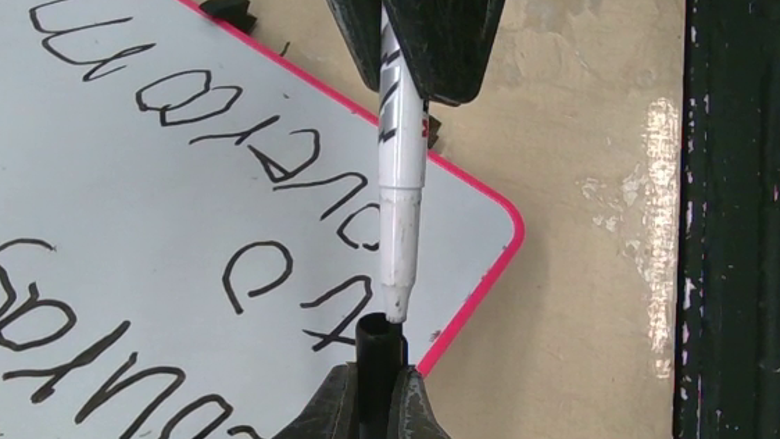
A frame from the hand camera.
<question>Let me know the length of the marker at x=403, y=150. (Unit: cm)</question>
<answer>5.6 cm</answer>
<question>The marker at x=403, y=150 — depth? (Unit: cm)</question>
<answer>11.7 cm</answer>
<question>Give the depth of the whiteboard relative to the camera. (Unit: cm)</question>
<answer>28.1 cm</answer>
